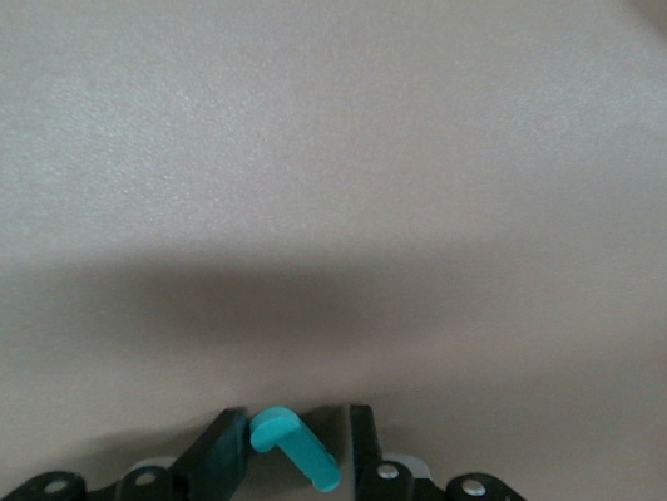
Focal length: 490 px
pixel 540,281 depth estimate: 6.9 in
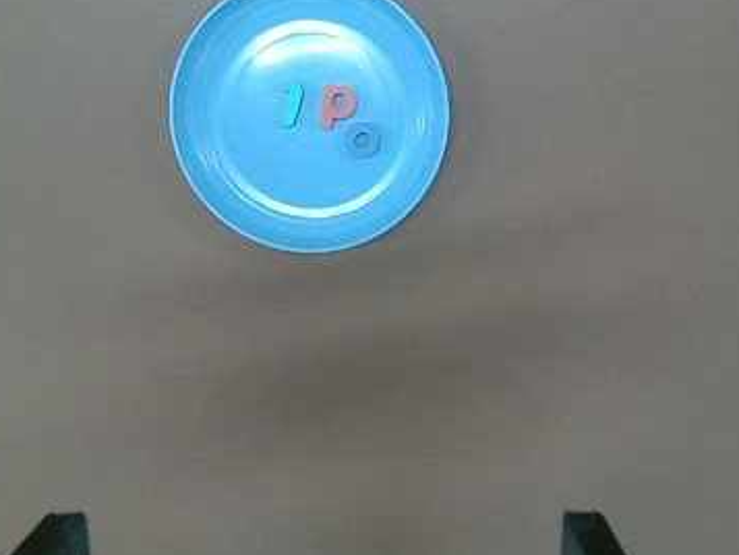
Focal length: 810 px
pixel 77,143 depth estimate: 23.2 in
